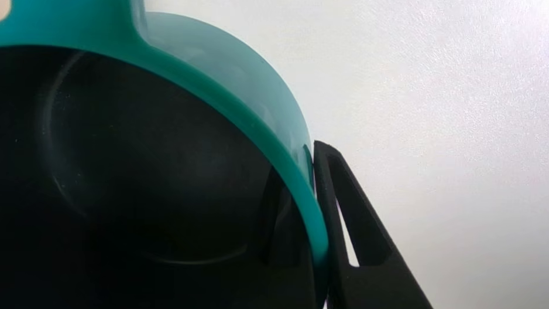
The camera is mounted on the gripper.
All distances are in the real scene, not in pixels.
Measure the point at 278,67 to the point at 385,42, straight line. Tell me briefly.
About 5.6 centimeters, straight-line.
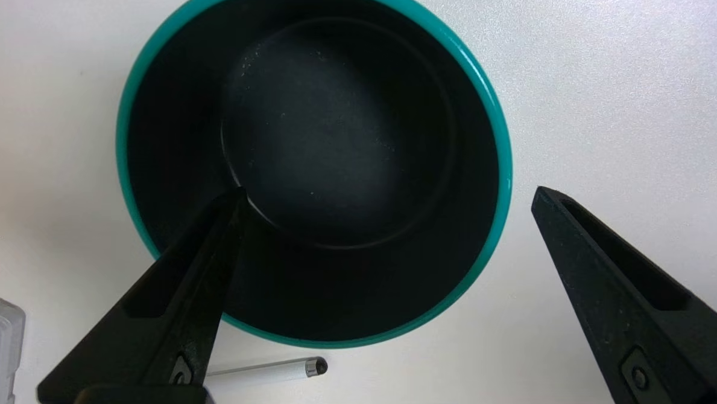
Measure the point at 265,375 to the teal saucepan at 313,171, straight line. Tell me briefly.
About 12.7 centimeters, straight-line.
